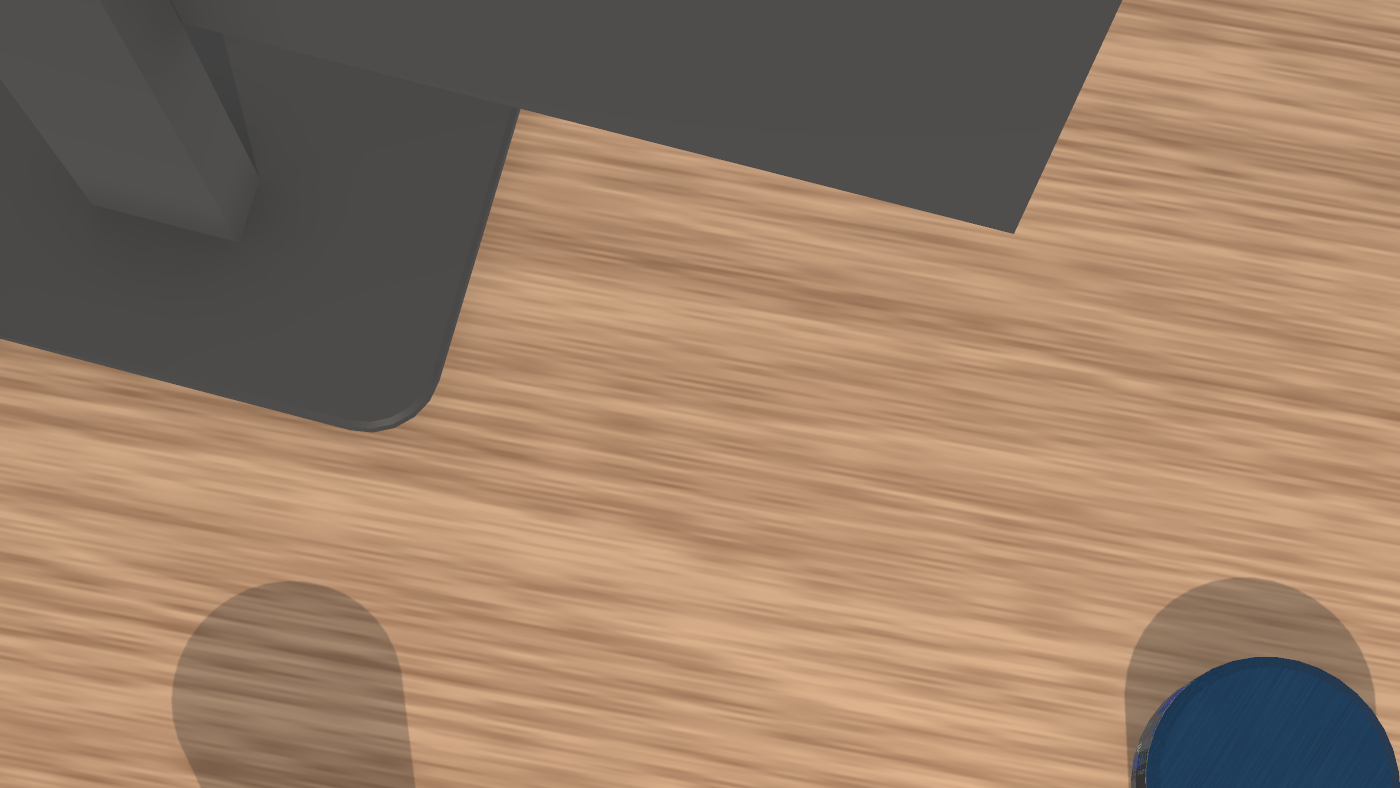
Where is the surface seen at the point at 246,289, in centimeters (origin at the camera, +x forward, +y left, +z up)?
(85.7, 16.2, 3.7)

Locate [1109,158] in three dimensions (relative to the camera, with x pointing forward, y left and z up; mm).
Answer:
(884, -151, 87)

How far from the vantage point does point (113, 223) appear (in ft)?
2.83

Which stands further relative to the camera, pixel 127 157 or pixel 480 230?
pixel 480 230

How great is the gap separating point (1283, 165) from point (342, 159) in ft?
1.13

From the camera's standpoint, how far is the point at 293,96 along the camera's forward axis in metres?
0.88

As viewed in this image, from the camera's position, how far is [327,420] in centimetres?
84.8

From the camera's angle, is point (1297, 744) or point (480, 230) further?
point (480, 230)

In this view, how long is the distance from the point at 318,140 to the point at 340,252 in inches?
1.71

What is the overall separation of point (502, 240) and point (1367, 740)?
1.144 ft

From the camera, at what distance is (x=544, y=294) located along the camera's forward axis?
0.87m

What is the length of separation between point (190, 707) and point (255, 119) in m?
0.21

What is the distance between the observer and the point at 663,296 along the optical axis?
0.87 metres

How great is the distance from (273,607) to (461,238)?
14.7cm

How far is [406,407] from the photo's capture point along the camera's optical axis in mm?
848

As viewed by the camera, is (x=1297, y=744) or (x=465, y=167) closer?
(x=1297, y=744)

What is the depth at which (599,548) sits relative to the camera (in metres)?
0.85

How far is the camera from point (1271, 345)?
0.87 m

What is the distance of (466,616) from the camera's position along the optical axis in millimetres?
840

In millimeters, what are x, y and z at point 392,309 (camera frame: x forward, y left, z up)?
(856, 110, 30)

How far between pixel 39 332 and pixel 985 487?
34.1 cm
